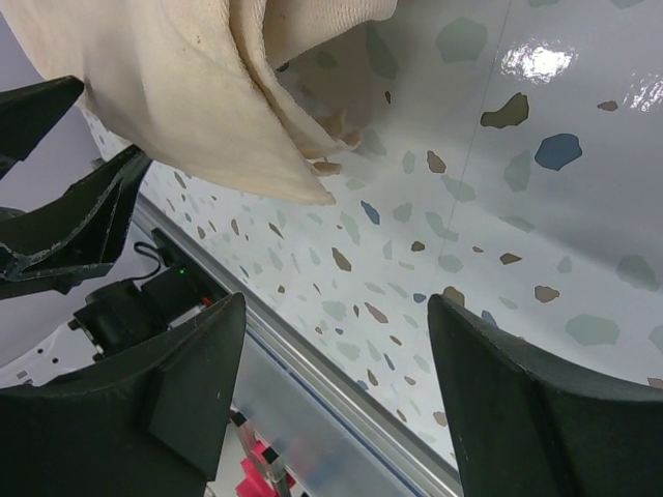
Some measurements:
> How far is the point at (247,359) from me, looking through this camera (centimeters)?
Approximately 60.4 centimeters
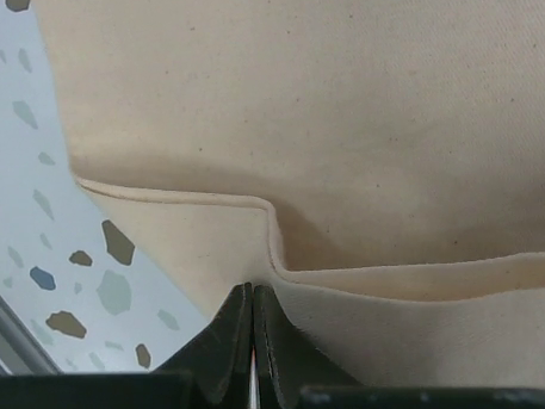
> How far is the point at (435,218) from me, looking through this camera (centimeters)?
Approximately 13.7 centimeters
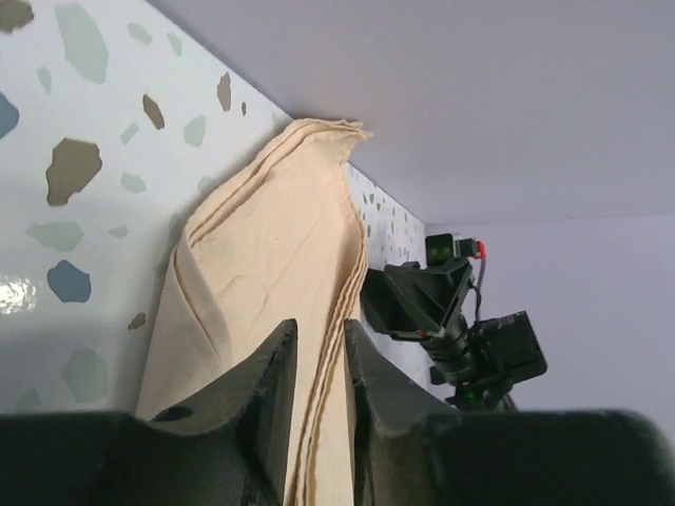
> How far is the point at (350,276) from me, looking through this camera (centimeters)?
Approximately 36.1 centimeters
